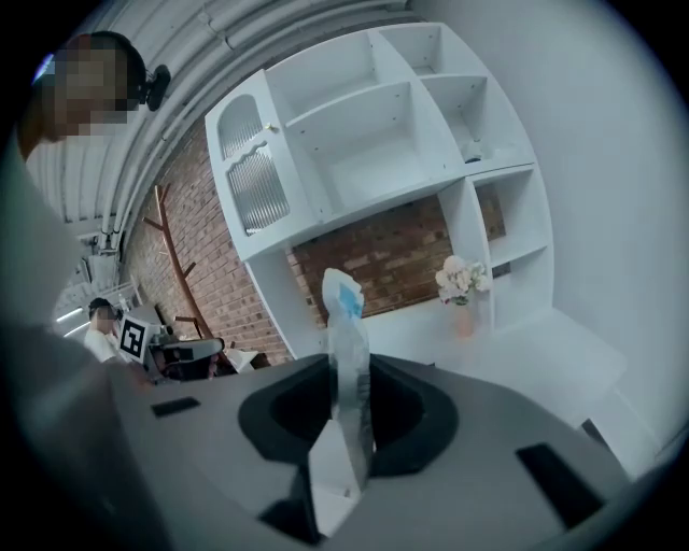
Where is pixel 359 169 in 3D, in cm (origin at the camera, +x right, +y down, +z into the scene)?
(3.9, -40.8, 57.0)

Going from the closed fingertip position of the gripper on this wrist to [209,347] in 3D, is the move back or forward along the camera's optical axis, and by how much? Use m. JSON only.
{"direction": "forward", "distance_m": 0.110}

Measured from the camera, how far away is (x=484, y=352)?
1.270 feet

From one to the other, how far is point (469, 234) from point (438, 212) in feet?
0.85

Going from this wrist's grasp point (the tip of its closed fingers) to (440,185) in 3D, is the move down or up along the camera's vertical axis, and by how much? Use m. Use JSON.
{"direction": "up", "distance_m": 0.309}

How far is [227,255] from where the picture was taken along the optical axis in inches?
34.11

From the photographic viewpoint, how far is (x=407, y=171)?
0.54 m

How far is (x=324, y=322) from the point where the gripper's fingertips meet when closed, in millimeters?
802

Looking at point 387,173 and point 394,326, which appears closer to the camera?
point 387,173

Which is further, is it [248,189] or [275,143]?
[248,189]

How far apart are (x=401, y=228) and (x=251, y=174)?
59.9 cm

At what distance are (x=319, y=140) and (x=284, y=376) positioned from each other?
2.193ft

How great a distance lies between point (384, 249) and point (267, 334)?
90.1cm

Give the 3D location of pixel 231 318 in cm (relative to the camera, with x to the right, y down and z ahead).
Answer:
(-83.8, 31.6, 100.1)

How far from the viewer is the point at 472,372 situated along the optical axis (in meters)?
0.35

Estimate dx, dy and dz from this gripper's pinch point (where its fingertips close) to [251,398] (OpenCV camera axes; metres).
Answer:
(-0.029, -0.007, -0.061)

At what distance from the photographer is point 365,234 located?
711 mm

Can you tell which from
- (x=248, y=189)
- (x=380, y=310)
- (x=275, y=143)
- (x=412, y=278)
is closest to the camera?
(x=275, y=143)

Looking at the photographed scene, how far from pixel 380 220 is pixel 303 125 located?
0.46 meters

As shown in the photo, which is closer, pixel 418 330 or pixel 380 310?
pixel 418 330

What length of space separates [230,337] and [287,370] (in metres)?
1.41

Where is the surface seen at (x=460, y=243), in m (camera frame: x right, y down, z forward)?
(0.392, -0.107, 0.505)

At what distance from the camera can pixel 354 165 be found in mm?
568

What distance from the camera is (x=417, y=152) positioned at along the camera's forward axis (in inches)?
19.58

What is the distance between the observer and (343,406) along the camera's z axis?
0.09m

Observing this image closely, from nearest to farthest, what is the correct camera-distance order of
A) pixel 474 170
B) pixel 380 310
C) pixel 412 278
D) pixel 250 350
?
1. pixel 474 170
2. pixel 412 278
3. pixel 380 310
4. pixel 250 350

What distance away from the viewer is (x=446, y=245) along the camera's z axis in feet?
2.18
